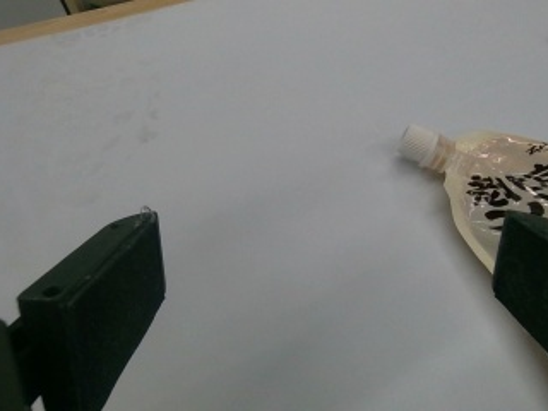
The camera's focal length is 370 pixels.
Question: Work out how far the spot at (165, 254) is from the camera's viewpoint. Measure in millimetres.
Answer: The spot at (165, 254) sits about 184 millimetres away.

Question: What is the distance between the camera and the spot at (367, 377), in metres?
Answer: I'd say 0.142 metres.

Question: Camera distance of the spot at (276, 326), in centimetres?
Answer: Roughly 15.7 centimetres from the viewpoint.

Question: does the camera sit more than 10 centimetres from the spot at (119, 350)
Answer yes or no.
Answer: no

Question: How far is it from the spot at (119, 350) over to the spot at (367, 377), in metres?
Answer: Looks like 0.102 metres.

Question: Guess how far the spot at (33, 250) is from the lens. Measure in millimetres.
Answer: It's 191 millimetres away.

